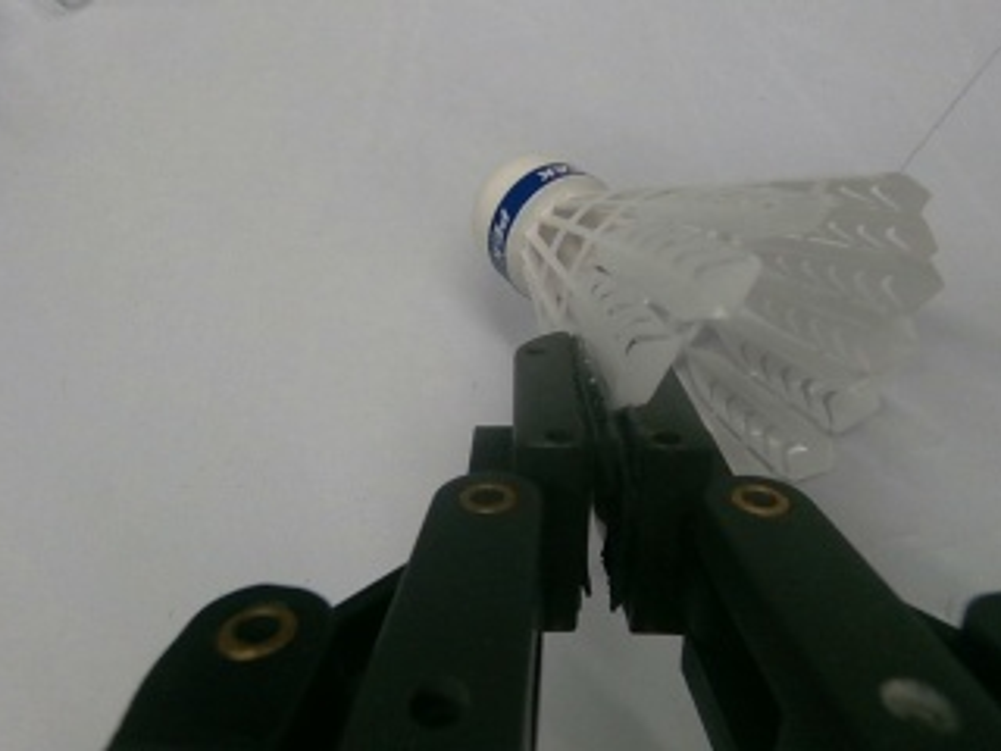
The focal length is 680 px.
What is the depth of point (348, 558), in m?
0.133
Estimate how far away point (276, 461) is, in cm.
14.4
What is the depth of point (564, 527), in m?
0.081
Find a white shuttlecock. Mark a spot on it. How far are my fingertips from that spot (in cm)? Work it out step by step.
Where the fingertips would meet: at (583, 428), depth ≈ 11.2 cm
White shuttlecock: at (796, 317), depth ≈ 10.8 cm
Forward = object depth - fingertip depth = 10.8 - 11.2 = -0.4 cm
Right of the fingertips ≈ 3.4 cm
Down from the fingertips ≈ -1.8 cm
Total distance = √(forward² + right² + down²) = √((-0.4)² + 3.4² + (-1.8)²) = 3.9 cm
